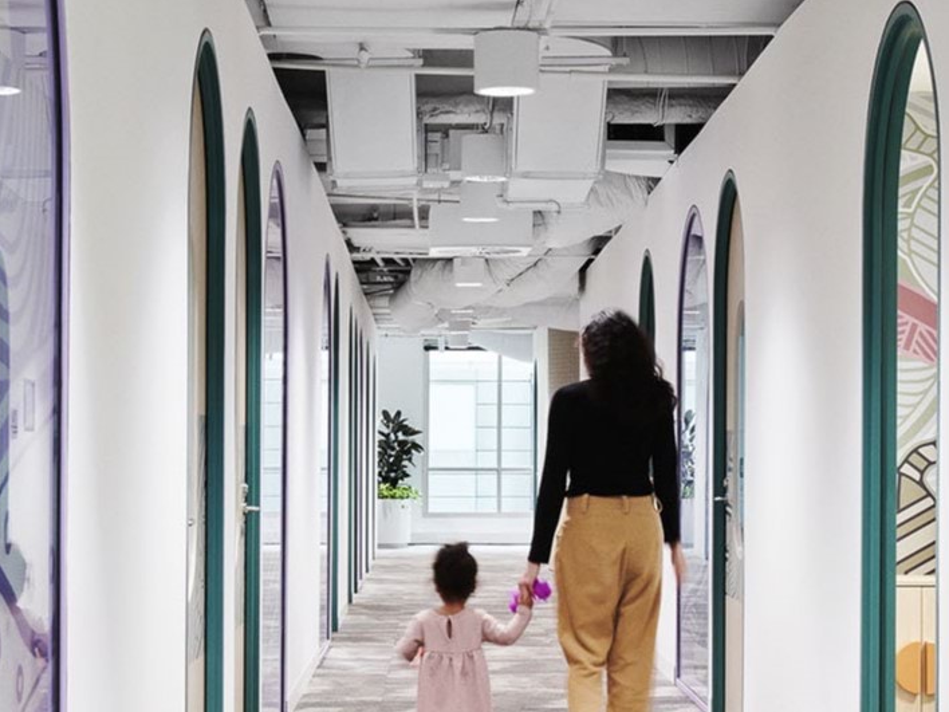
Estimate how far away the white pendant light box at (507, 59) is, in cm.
602.3
